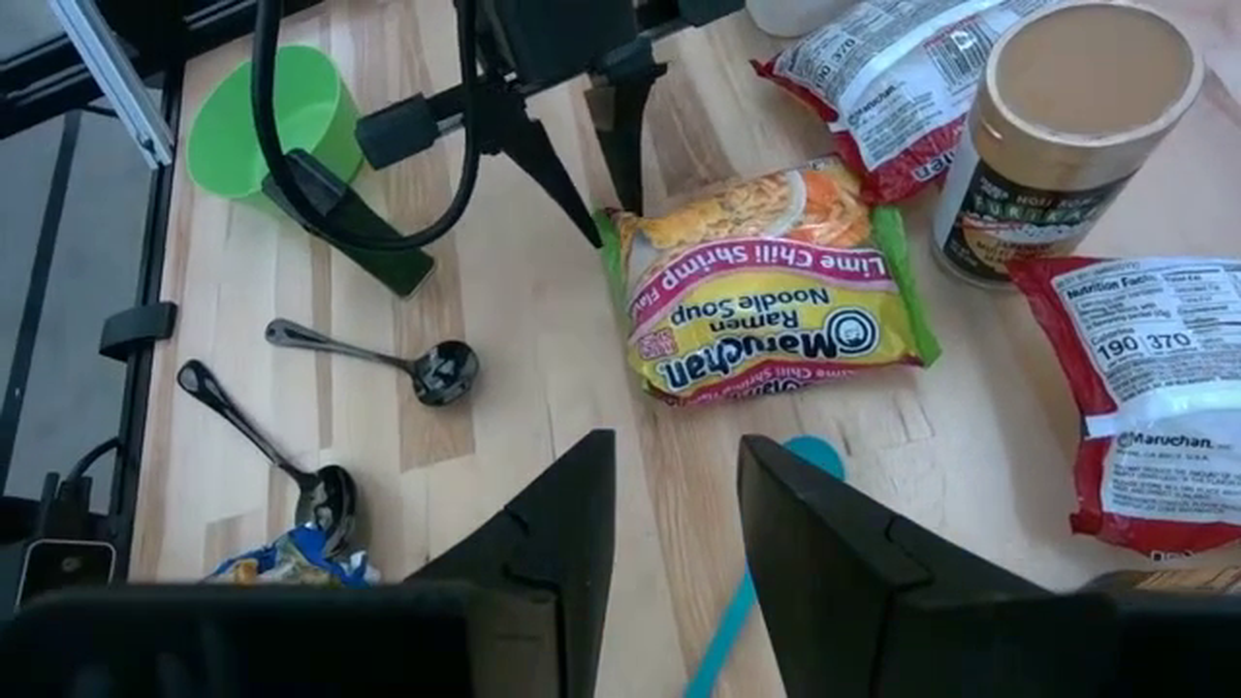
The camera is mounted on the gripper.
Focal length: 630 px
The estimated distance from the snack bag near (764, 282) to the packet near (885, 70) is 0.119 metres.
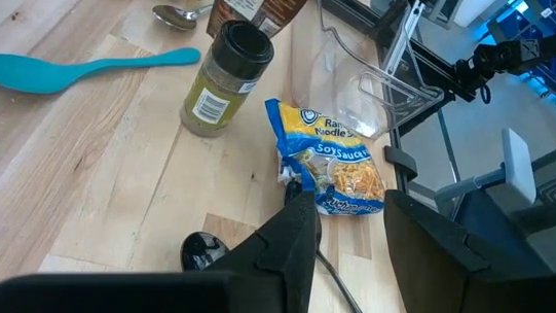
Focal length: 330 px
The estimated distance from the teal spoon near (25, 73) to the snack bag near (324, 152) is 0.244 metres.
